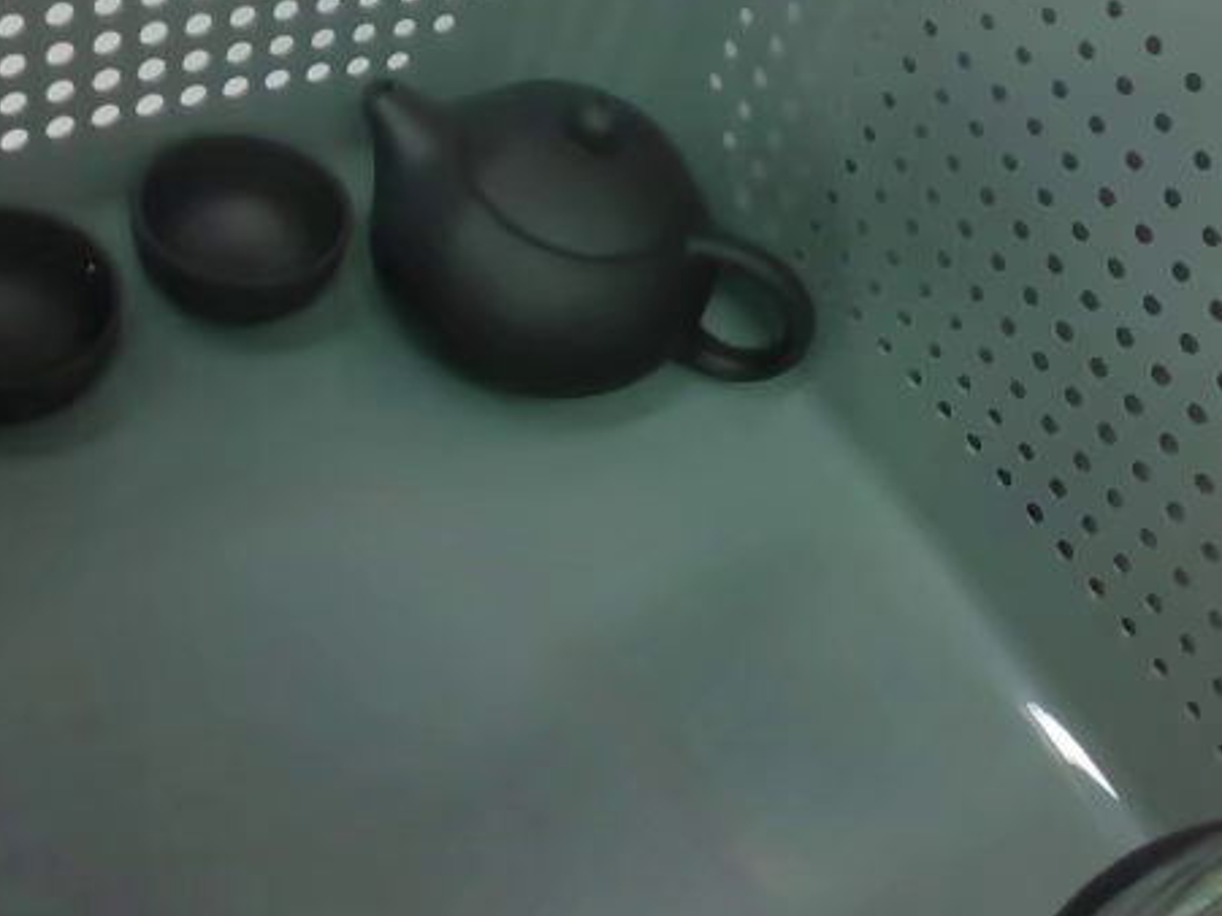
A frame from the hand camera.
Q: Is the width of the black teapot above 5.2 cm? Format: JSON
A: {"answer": true}
